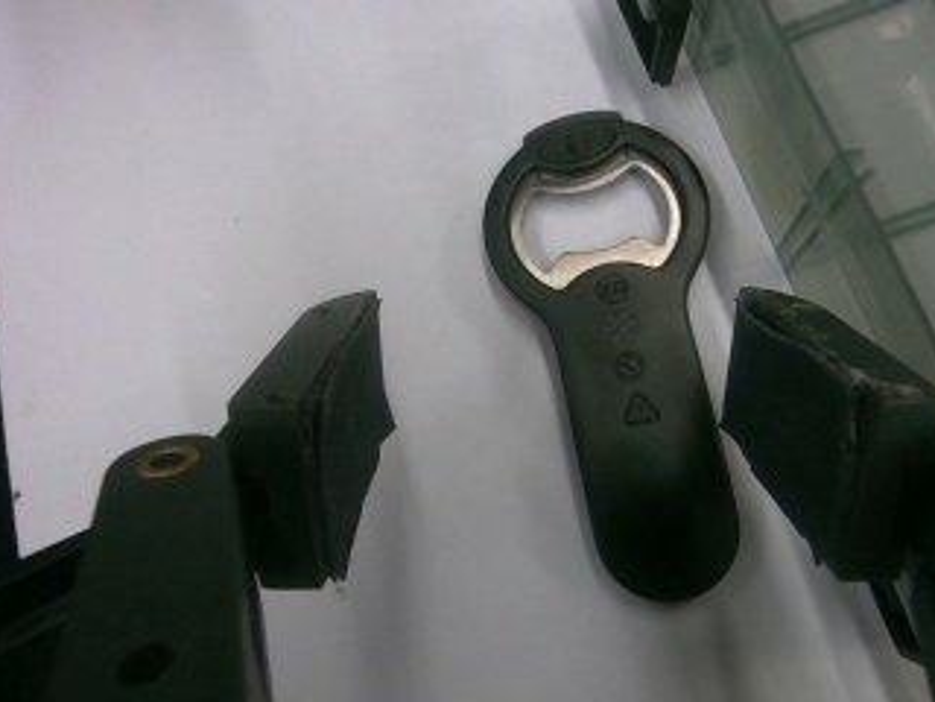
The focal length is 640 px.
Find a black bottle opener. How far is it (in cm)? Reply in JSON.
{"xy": [609, 299], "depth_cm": 12.4}
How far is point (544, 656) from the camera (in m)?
0.120
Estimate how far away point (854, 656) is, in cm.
11.2
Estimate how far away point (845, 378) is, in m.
0.072
